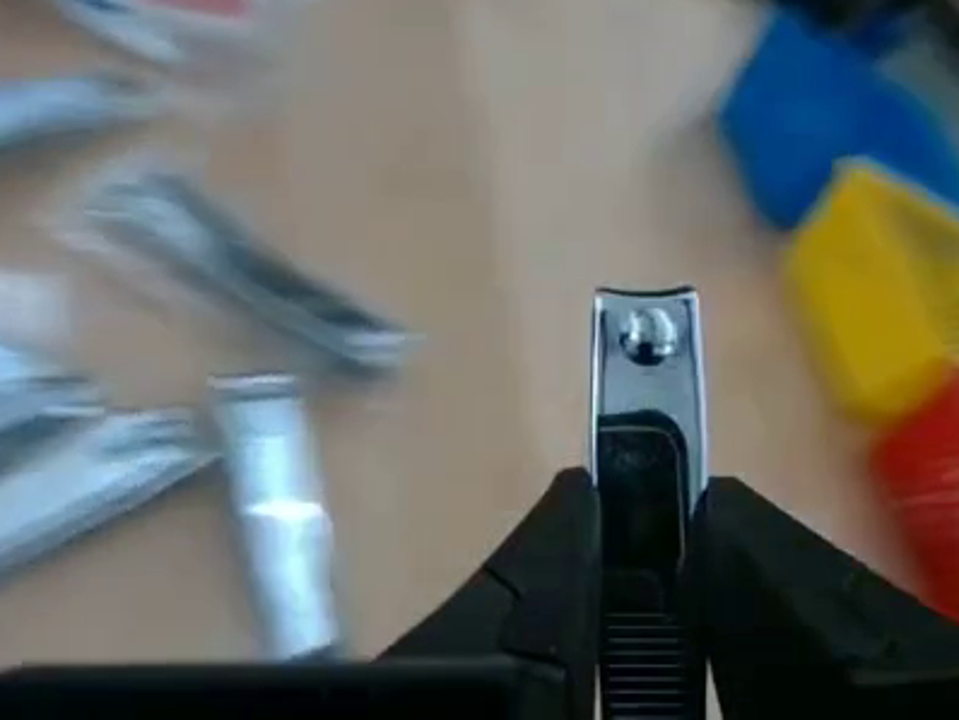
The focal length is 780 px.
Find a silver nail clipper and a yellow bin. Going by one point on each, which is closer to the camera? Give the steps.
Silver nail clipper: pixel (259, 405), depth ≈ 17.4 cm
Yellow bin: pixel (916, 290), depth ≈ 31.3 cm
Comparison: 17.4 < 31.3
Closer to the camera: silver nail clipper
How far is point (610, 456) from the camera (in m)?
0.098
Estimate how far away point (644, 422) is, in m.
0.099
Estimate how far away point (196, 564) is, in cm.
15.4
